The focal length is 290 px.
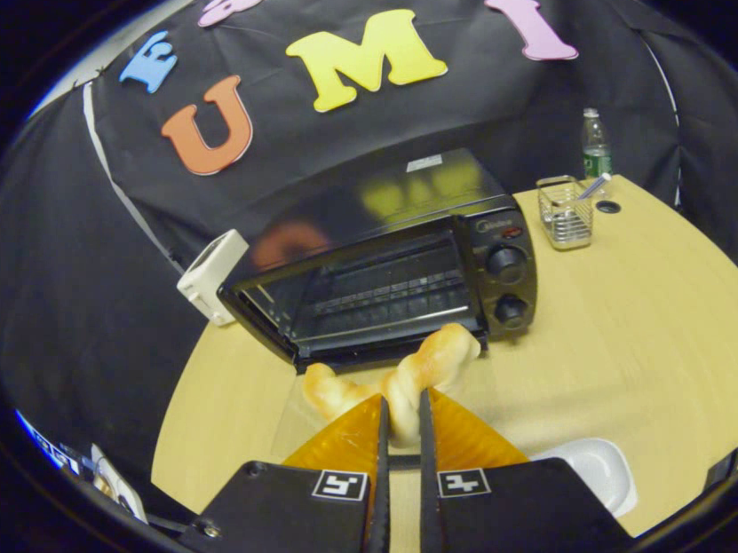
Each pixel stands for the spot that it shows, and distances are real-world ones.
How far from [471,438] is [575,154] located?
793 millimetres

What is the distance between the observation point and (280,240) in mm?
337

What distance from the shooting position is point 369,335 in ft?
1.140

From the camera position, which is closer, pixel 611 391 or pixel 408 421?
pixel 408 421

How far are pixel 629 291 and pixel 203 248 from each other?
1.047m

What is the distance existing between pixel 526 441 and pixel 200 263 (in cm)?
76.0

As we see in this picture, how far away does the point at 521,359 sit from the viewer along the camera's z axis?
27.4cm

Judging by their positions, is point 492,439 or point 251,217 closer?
point 492,439

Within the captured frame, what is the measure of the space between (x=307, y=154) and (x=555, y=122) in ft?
2.076

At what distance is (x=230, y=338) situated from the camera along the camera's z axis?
551 millimetres

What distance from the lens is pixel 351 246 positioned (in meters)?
0.245

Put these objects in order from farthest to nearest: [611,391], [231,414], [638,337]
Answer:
[231,414], [638,337], [611,391]

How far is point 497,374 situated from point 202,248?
35.45 inches

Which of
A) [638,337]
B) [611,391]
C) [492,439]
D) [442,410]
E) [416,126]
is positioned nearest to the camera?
[492,439]

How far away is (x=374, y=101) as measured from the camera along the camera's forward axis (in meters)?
0.544

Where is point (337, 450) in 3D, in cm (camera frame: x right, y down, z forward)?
(-1.4, 7.3, 8.6)

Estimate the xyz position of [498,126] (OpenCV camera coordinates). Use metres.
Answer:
(0.294, -0.412, 0.532)

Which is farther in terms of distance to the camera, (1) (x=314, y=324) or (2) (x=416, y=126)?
(2) (x=416, y=126)

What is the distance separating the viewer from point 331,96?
0.543m

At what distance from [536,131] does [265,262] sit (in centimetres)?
68.3

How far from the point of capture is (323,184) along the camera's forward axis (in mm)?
681

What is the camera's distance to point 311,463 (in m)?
0.076

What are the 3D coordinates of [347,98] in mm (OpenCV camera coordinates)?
(-66, -478, 546)
